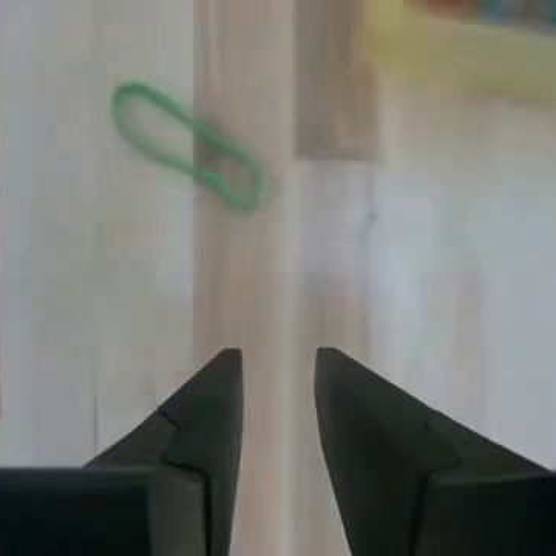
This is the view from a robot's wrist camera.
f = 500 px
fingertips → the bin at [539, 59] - 0.193 m
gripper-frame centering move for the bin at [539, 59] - right 0.119 m, up 0.070 m
